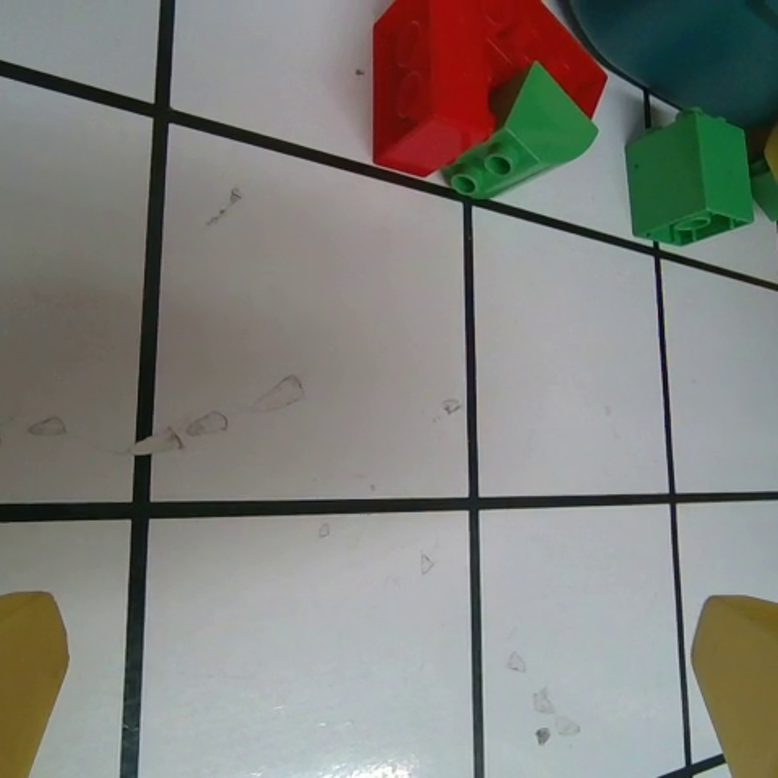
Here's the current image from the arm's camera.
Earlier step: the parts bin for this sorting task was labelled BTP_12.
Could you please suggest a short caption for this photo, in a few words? Toy bricks near a robot gripper
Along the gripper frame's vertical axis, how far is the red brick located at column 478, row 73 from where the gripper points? Offset is 0.073 meters up.
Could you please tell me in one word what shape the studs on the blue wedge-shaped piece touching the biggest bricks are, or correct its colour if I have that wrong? Green
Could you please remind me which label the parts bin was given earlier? The parts bin was labelled BTP_12.
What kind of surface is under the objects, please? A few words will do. White tiles with dark lines
